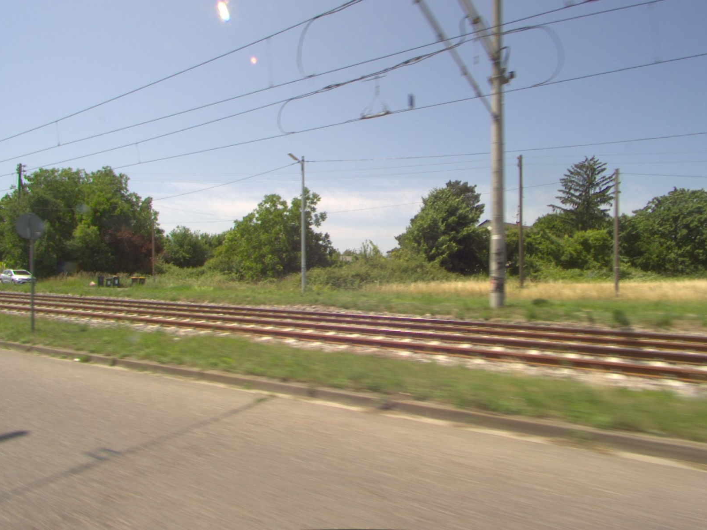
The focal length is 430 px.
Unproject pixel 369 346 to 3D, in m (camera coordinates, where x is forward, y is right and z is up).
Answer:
(8.29, 0.31, -1.50)

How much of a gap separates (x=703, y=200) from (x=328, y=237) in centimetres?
7097

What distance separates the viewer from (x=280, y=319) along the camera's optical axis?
12355mm

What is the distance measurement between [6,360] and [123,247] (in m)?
43.5

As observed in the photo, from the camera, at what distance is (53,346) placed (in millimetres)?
8607

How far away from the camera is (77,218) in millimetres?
49239

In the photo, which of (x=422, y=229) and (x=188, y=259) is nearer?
(x=422, y=229)

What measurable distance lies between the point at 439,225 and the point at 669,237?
5440 centimetres

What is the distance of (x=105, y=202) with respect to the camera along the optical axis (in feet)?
155

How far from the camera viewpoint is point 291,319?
509 inches

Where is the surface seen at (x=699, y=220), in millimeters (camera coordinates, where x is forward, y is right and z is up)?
(70950, 56287, 6931)

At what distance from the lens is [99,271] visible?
46.1m

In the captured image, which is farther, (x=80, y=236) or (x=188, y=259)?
(x=188, y=259)

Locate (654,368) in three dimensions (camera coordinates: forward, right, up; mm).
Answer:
(7001, 4867, -1607)

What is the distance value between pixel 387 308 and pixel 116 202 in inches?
1780

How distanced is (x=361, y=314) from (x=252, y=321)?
397cm

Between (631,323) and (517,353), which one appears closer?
(517,353)

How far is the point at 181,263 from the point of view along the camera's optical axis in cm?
5459

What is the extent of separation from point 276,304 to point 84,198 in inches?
1751

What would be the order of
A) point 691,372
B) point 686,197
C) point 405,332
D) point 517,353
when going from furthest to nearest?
point 686,197, point 405,332, point 517,353, point 691,372

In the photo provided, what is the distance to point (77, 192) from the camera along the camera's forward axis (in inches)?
1943

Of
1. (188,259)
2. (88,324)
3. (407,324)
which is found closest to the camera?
(88,324)

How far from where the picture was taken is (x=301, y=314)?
48.0 ft
